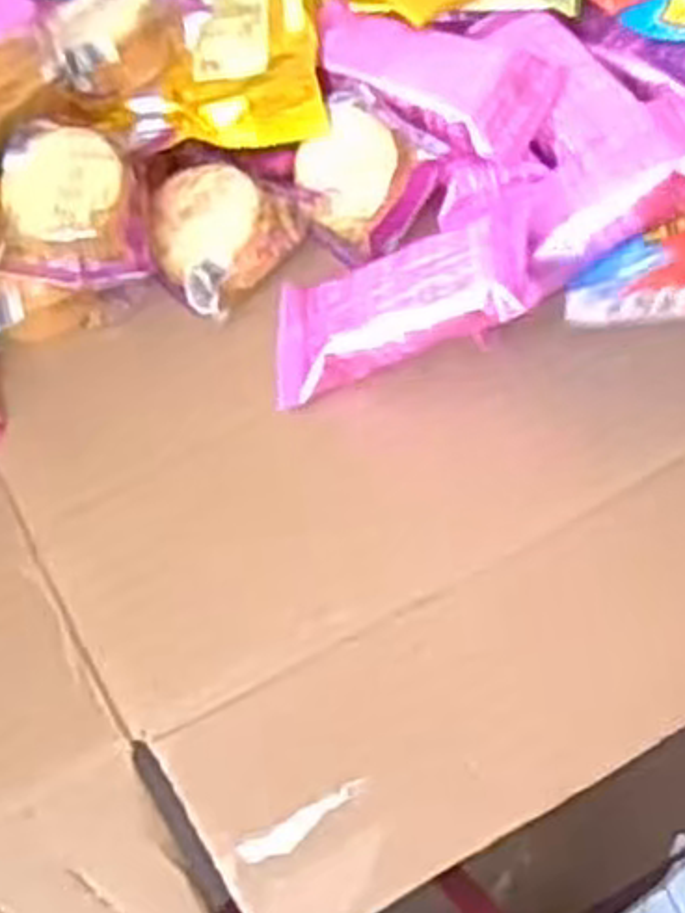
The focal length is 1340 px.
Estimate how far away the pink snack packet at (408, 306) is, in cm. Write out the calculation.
Endpoints: (274, 355), (529, 253)
True size ≈ 8.5 cm
Size in pixels = √((529 - 274)² + (355 - 253)²) = 275 px
Depth = focal length · true size / size in pixels = 1340 · 8.5 / 275 = 41.4 cm
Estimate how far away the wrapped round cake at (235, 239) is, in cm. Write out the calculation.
Endpoints: (167, 286), (277, 188)
True size ≈ 4.8 cm
Size in pixels = √((277 - 167)² + (286 - 188)²) = 147 px
Depth = focal length · true size / size in pixels = 1340 · 4.8 / 147 = 43.8 cm
